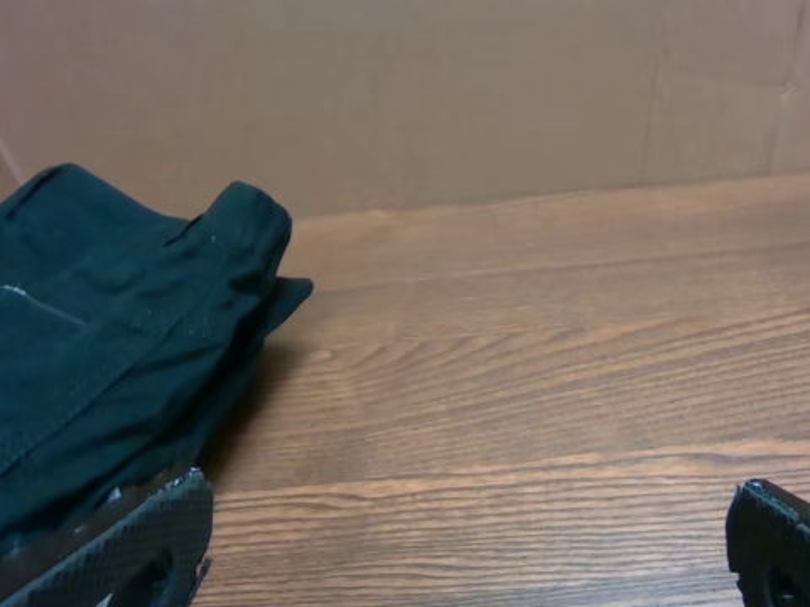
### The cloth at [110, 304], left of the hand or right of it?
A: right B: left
B

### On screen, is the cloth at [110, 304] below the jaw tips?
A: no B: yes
A

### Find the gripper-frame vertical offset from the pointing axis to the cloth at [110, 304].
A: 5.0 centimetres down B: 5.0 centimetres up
A

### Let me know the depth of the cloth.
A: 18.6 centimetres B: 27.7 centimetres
B

